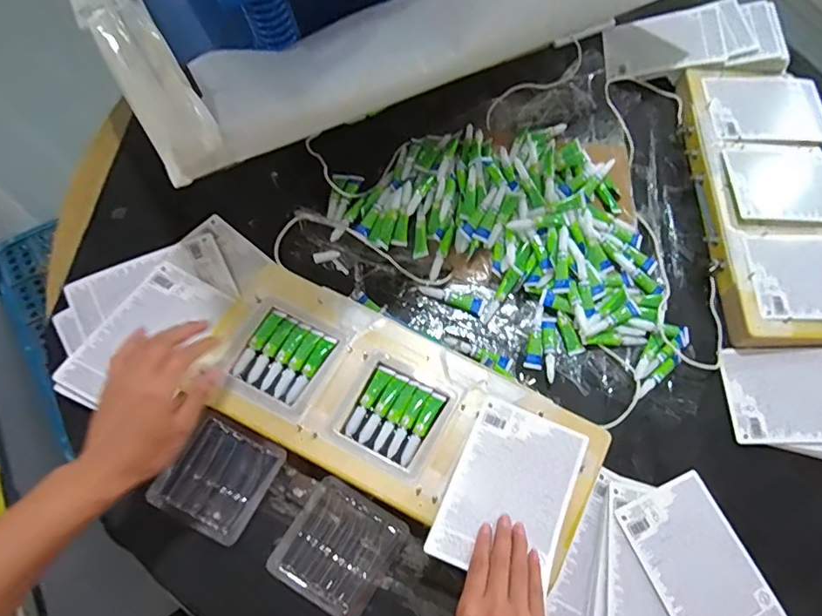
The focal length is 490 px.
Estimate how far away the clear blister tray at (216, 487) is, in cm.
50.1
